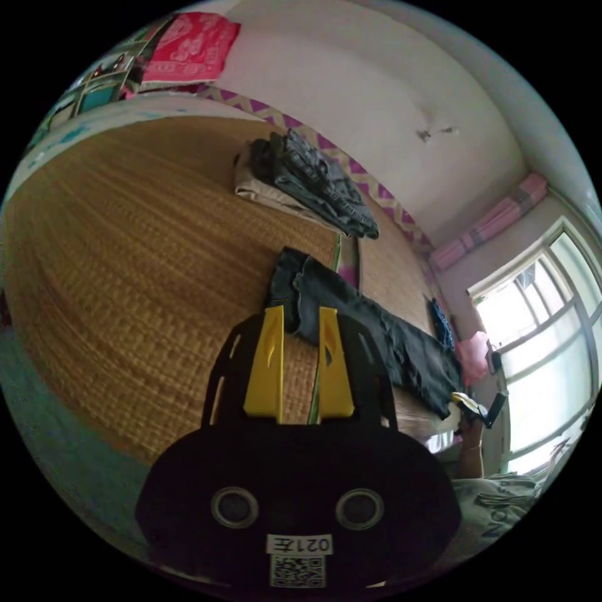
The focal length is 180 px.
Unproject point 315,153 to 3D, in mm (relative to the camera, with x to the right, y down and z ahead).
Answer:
(41, -570, 512)

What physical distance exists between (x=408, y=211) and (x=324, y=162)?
2252 mm

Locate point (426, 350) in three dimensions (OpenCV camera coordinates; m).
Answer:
(0.573, 0.205, 0.710)

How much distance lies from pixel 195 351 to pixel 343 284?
1.146 ft

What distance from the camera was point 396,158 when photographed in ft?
5.120

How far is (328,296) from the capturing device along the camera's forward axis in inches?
16.02

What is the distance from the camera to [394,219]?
220.2 centimetres

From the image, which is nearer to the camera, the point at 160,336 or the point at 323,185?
the point at 160,336

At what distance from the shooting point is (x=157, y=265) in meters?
0.231

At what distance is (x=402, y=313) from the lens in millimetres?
746

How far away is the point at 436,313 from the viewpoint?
1.110m

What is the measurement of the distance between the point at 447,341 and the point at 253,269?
1.345m

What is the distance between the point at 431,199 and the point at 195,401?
3019mm

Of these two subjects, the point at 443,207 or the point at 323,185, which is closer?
the point at 323,185

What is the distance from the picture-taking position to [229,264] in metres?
0.314

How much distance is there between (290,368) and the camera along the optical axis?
0.290m

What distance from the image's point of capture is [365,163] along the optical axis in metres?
1.719

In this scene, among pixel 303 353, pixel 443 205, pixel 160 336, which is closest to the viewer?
pixel 160 336

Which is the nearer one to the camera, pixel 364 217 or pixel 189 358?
pixel 189 358

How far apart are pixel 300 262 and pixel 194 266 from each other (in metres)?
0.215

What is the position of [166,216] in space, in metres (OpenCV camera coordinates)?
(-0.280, -0.183, 0.267)

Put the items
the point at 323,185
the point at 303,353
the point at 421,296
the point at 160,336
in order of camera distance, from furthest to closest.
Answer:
the point at 421,296 > the point at 323,185 > the point at 303,353 > the point at 160,336

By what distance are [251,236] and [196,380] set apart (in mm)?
313
